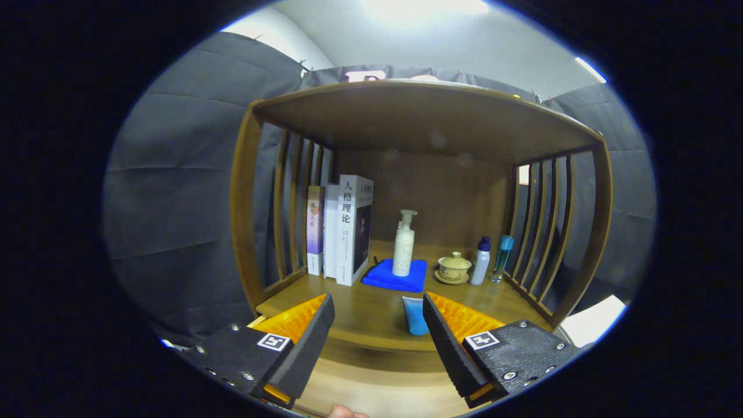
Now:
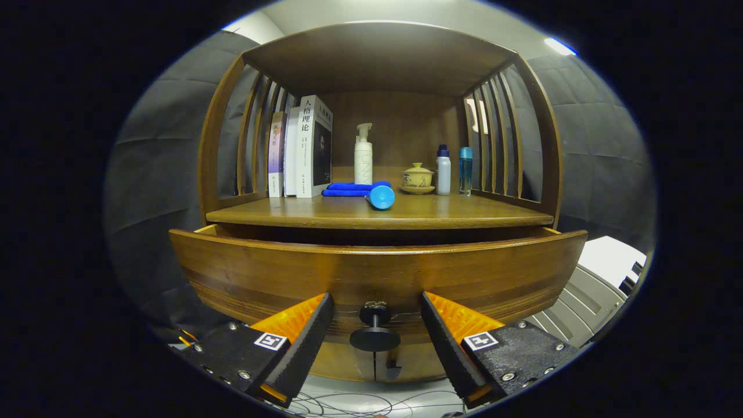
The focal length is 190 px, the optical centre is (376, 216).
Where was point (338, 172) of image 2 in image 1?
[376, 245]
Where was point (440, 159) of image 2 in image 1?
[480, 253]
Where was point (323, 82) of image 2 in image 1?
[361, 142]
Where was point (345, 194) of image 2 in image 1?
[383, 286]
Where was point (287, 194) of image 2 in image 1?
[326, 275]
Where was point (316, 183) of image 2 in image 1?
[355, 270]
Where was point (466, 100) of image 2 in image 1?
[520, 170]
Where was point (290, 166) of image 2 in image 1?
[330, 253]
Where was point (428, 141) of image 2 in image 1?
[471, 218]
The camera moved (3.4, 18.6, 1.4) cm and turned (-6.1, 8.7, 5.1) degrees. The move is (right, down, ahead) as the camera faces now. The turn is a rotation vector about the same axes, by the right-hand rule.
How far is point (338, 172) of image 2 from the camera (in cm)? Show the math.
In image 1: (376, 245)
Lens distortion: too large to triangulate
Depth ~ 52.7 cm
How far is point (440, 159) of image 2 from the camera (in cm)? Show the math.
In image 1: (480, 253)
Lens distortion: too large to triangulate
Depth ~ 40.6 cm
